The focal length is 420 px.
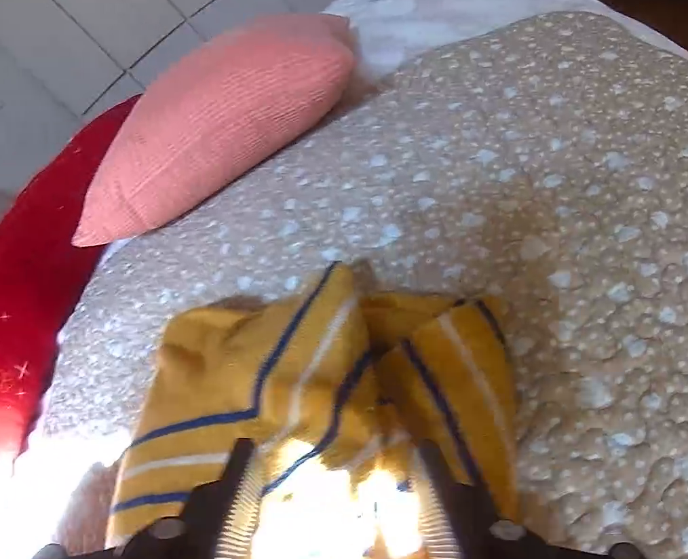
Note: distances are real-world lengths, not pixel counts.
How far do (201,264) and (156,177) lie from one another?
0.424 feet

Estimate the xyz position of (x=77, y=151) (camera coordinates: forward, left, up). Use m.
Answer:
(0.773, 0.594, 0.312)

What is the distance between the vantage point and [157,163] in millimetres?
423

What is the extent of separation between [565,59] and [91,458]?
0.60m

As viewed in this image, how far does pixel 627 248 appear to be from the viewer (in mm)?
190

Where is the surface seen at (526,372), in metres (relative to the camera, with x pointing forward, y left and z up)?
(0.185, -0.089, -0.043)

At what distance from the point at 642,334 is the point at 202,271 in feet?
1.21

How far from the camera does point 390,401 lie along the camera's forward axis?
16.3cm

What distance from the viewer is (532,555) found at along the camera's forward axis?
0.197 ft

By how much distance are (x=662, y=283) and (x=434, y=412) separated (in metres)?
0.14

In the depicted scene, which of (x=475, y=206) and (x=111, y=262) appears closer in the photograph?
(x=475, y=206)

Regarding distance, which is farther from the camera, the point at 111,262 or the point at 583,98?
the point at 111,262

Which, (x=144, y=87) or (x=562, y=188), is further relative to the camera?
(x=144, y=87)

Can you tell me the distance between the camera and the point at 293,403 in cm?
16.9

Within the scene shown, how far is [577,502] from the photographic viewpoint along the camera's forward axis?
13.5 centimetres

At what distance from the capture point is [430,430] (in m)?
0.15

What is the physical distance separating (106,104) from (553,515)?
7.947 ft

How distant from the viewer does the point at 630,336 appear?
0.16 m

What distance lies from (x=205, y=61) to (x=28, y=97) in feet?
6.50

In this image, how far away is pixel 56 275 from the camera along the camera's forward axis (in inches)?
22.65

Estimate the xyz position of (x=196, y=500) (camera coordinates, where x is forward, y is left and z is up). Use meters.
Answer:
(0.079, 0.033, -0.048)

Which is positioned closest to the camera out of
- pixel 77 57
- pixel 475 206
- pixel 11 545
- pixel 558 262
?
pixel 558 262

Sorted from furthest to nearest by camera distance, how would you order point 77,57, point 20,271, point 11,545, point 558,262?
point 77,57 → point 20,271 → point 11,545 → point 558,262
